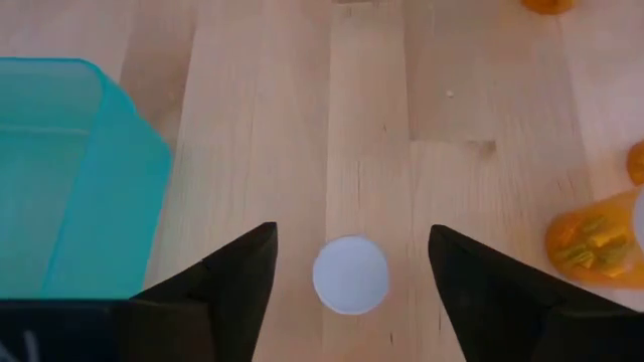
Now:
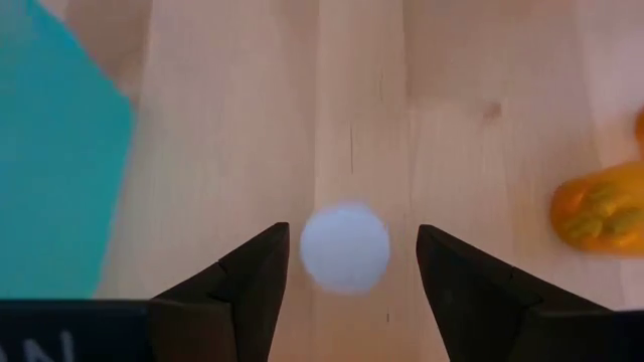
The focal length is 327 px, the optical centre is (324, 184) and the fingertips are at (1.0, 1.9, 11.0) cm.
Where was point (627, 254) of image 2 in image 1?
[619, 286]
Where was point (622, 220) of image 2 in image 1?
[614, 251]
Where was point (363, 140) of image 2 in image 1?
[369, 173]
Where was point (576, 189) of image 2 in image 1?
[569, 220]
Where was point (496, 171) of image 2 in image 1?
[492, 203]
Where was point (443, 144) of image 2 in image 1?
[442, 178]
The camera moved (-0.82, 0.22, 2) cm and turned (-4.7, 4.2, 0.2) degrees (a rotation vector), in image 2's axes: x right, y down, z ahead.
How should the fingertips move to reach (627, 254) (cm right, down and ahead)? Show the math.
Match in image 1: (619, 286)
Lens distortion: small
With the camera's turn undone = (619, 286) rotated by (4.7, -4.2, -0.2) degrees = (573, 251)
Disparity in x = 573 - 627 = -54 px
Pixels from centre = 573 - 324 = 249 px
Depth = (focal length * move right - pixels from centre * move ahead) / disparity = (327 * (-0.82) - 249 * 2) / (-54) = (-268.14 - 498) / (-54) = -766.14 / (-54) = 14.2 cm
Right of the camera ≈ 13.3 cm
Down from the camera ≈ 3.1 cm
From the fingertips = (right, down, depth) - fingertips = (13.3, 3.1, 14.2) - (1.0, 1.9, 11.0) = (12.3, 1.2, 3.2) cm
Between the fingers? no
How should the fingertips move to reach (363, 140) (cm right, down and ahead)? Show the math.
Match in image 1: (369, 173)
Lens distortion: small
With the camera's turn undone = (369, 173) rotated by (4.7, -4.2, -0.2) degrees = (345, 146)
Disparity in x = 345 - 363 = -18 px
Pixels from centre = 345 - 324 = 21 px
Depth = (focal length * move right - pixels from centre * move ahead) / disparity = (327 * (-0.82) - 21 * 2) / (-18) = (-268.14 - 42) / (-18) = -310.14 / (-18) = 17.2 cm
Right of the camera = (x - centre x) * depth / focal length = (363 - 324) * 17.2 / 327 = 2.1 cm
Down from the camera = (y - centre y) * depth / focal length = (140 - 184) * 17.2 / 327 = -2.3 cm
From the fingertips = (right, down, depth) - fingertips = (2.1, -2.3, 17.2) - (1.0, 1.9, 11.0) = (1.1, -4.2, 6.2) cm
Between the fingers? no
